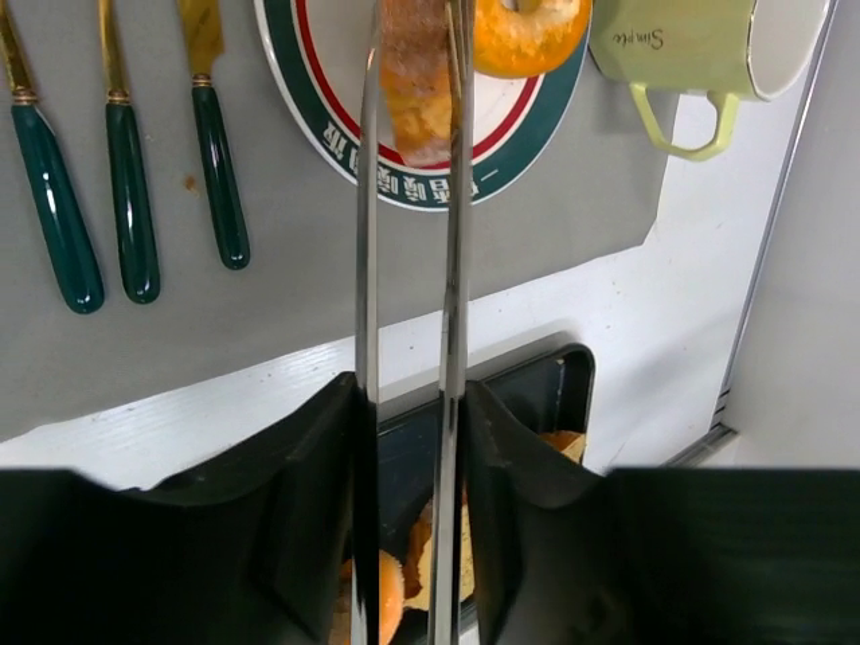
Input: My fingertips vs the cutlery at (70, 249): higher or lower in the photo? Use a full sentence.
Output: In the photo, the fingertips appear lower than the cutlery at (70, 249).
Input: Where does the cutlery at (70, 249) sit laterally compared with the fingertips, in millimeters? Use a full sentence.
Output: In the left-right direction, the cutlery at (70, 249) is displaced from the claw by 138 millimeters to the left.
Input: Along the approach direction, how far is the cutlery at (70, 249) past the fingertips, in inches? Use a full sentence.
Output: The along-axis distance from the fingertips to the cutlery at (70, 249) works out to 2.9 inches.
